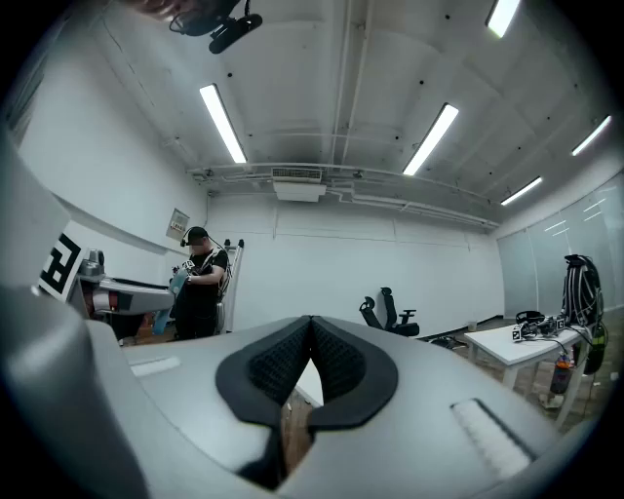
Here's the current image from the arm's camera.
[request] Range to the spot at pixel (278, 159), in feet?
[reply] Maybe 7.2 feet.
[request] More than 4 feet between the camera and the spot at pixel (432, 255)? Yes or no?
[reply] yes
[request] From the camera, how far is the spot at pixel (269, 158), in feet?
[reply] Estimated at 7.0 feet.
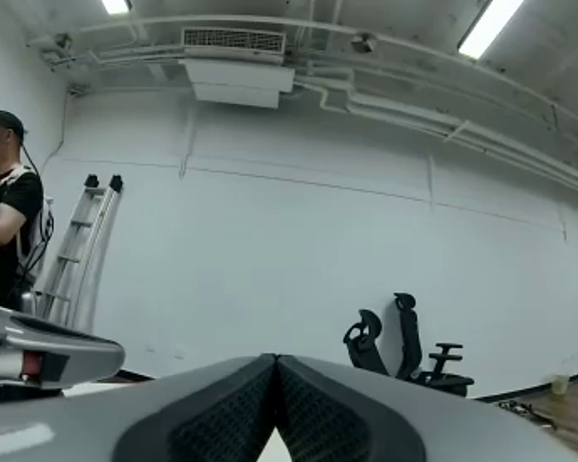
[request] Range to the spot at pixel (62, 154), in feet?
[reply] Maybe 7.7 feet.
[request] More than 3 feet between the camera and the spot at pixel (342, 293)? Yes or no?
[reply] yes
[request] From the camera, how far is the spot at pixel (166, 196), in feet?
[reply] Estimated at 7.6 feet.
